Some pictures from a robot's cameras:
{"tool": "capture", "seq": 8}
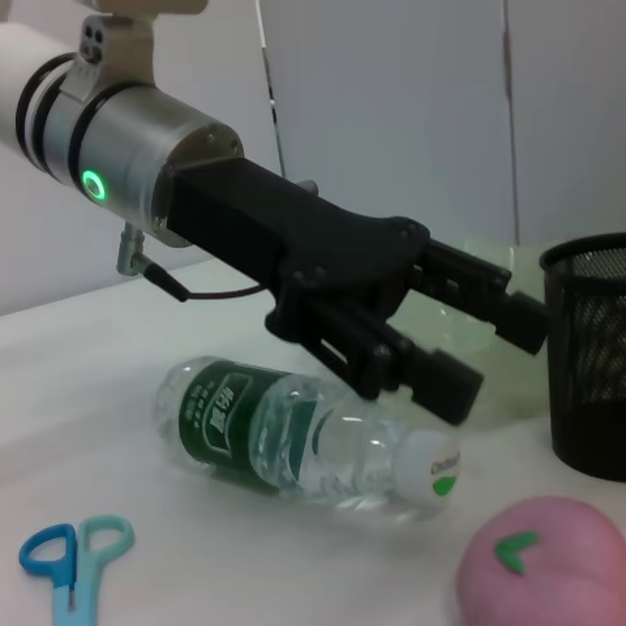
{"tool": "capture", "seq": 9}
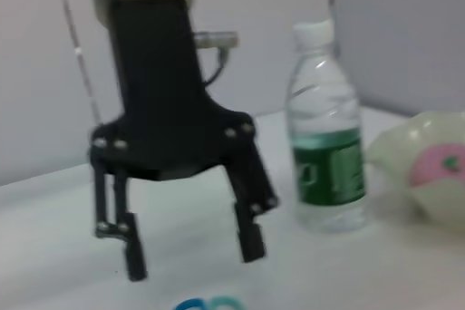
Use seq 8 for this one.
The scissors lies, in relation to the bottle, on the left side of it in the image.
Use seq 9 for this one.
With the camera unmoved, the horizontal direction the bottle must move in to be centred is left.
